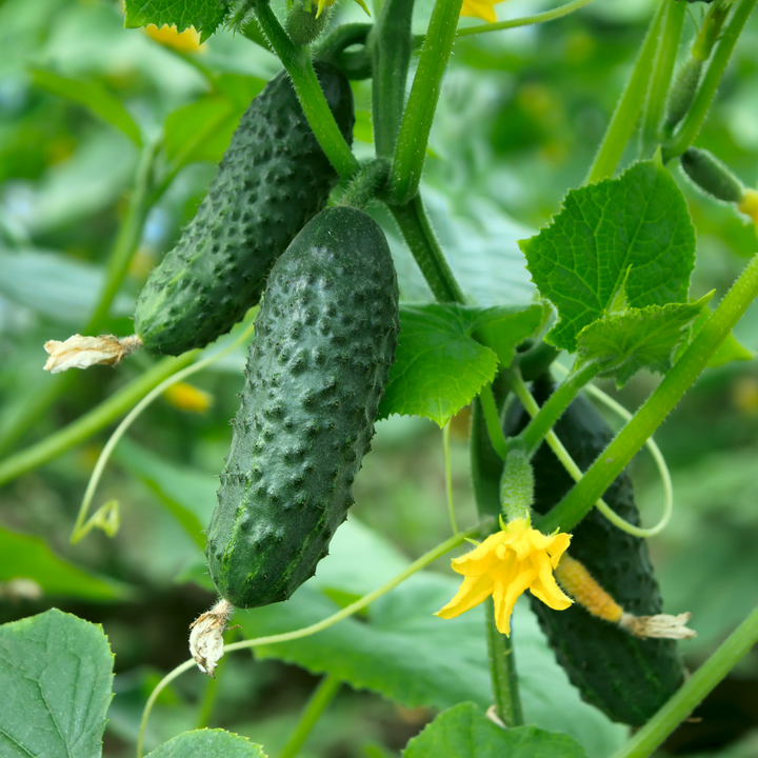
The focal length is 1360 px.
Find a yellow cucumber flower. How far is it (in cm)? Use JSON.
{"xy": [510, 572], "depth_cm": 37.0}
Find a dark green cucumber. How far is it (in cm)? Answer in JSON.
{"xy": [303, 407], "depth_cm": 36.9}
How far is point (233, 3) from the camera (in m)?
0.377
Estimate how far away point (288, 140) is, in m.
0.418
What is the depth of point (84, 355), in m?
0.400
